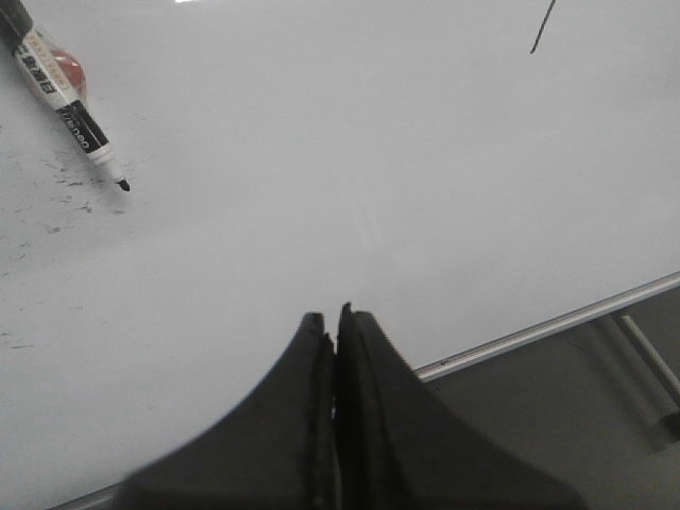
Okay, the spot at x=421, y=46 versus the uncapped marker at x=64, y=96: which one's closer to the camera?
the uncapped marker at x=64, y=96
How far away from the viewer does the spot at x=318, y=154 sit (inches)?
14.6 in
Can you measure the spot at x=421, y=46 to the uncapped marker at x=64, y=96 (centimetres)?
22.9 cm
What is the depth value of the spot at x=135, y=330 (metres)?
0.372 m
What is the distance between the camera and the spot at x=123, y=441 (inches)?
15.7 in
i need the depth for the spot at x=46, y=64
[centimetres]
27.7 cm
